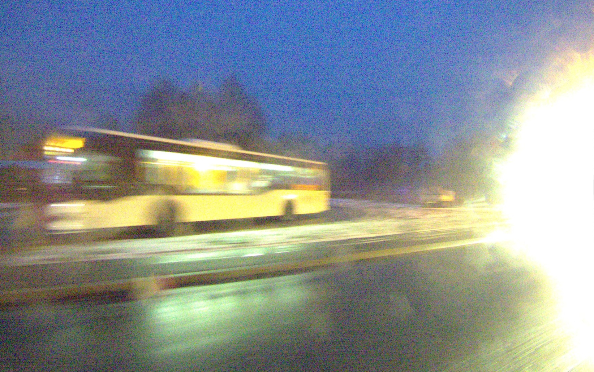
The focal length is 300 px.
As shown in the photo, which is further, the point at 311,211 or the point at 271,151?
the point at 311,211

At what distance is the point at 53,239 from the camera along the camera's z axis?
25.8 ft

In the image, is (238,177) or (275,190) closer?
(238,177)

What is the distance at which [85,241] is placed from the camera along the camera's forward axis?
680 cm

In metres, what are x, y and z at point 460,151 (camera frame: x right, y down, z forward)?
(17.96, -3.90, 33.92)

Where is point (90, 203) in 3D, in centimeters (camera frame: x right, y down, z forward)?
(-564, 39, 824)

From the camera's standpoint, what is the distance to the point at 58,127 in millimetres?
8657

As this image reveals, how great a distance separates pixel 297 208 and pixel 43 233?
9.77 metres

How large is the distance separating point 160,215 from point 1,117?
34600mm

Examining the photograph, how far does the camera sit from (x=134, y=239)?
7287 mm

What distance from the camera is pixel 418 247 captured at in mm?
7670

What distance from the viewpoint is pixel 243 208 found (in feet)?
40.8

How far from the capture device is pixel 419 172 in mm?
52607

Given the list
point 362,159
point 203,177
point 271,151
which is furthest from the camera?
point 362,159

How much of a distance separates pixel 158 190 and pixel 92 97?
3.04m

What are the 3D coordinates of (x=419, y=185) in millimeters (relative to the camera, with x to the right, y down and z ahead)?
(9808, -179, 24841)

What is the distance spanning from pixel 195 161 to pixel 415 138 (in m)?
46.2

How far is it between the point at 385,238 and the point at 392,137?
46569 mm

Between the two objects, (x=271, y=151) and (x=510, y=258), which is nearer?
(x=510, y=258)

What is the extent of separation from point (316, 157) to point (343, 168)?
25742 millimetres

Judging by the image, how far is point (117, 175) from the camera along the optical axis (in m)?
8.78

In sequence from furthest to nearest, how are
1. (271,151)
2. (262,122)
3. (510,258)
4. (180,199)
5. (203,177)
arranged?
(262,122) → (271,151) → (203,177) → (180,199) → (510,258)

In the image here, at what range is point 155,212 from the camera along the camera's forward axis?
9.68 meters
